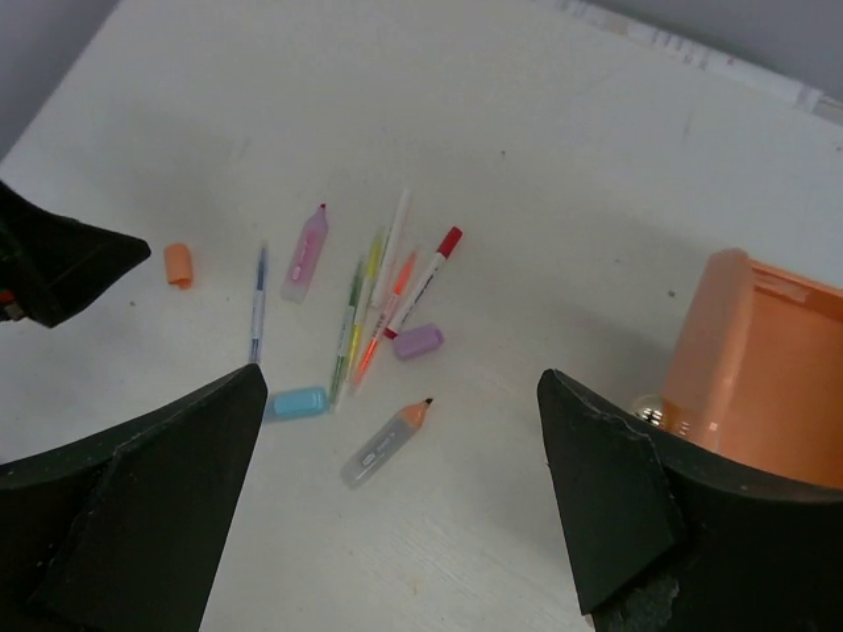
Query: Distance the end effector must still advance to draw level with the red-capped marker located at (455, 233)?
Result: Roughly 299 millimetres
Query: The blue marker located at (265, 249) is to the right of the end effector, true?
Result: Nope
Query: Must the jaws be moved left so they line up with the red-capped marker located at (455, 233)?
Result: Nope
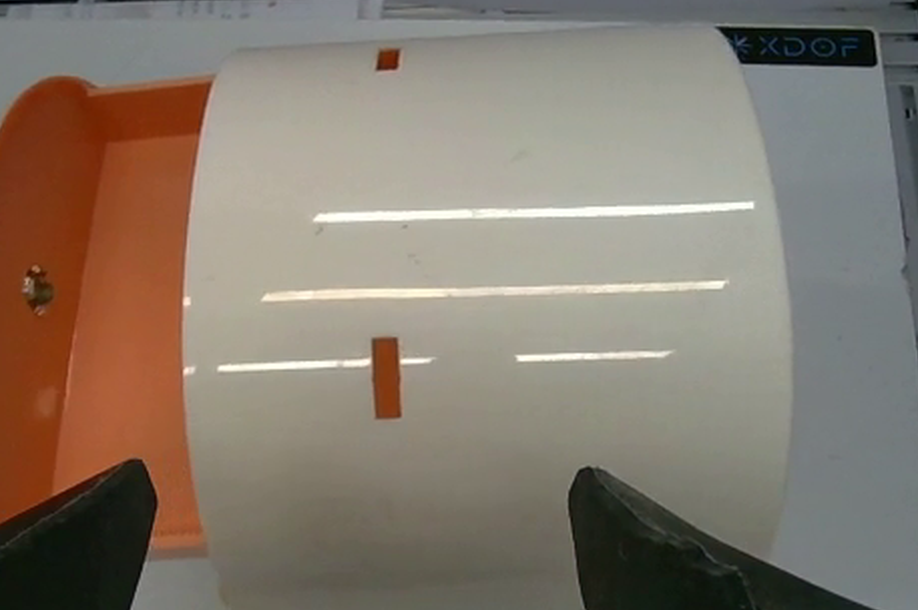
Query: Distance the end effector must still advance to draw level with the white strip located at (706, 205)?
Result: Roughly 92 millimetres
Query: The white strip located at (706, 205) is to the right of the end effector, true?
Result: Yep
